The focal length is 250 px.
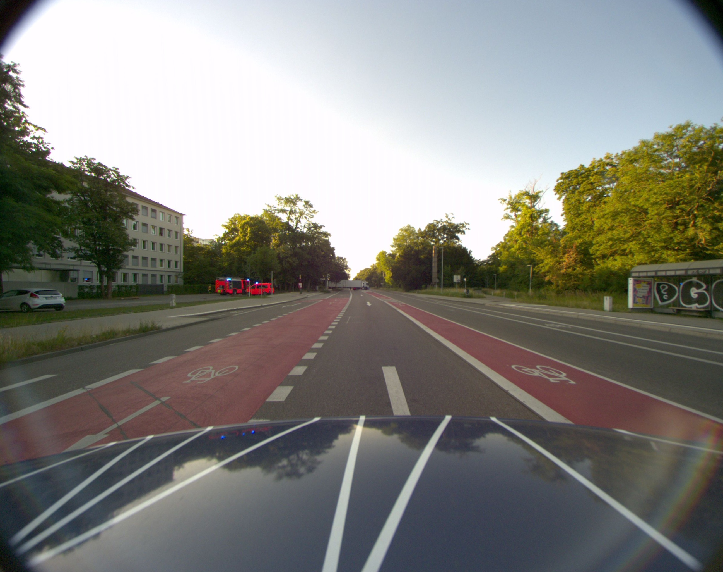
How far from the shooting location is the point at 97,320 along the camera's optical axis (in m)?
11.9

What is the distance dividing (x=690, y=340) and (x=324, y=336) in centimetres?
1249

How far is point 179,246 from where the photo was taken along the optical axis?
56.1 meters

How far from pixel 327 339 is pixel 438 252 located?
6798 cm

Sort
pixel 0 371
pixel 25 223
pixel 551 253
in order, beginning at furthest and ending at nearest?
pixel 551 253 > pixel 25 223 > pixel 0 371

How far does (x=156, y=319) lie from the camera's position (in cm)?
1277

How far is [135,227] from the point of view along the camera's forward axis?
1948 inches

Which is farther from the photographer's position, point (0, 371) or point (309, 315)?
point (309, 315)

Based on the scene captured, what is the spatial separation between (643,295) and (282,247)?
48.9 m

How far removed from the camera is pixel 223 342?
8020 millimetres

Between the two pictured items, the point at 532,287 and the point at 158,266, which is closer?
the point at 532,287

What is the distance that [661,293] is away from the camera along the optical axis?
15285 millimetres

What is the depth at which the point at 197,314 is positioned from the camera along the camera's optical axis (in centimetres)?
1555

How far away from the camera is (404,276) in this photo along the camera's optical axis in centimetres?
6468

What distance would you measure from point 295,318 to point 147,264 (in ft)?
172

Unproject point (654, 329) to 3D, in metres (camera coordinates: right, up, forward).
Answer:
(11.72, -1.64, 10.20)

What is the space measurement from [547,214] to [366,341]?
62.6 meters

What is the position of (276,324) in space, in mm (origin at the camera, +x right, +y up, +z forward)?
(-3884, -1609, 11356)

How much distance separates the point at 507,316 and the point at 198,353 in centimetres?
1504

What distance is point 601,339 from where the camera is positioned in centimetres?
846

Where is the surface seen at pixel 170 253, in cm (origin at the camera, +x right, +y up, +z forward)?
(-4069, 740, 5363)

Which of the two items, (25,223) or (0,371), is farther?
(25,223)

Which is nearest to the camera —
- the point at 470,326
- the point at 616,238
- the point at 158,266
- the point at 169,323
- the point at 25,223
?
the point at 470,326
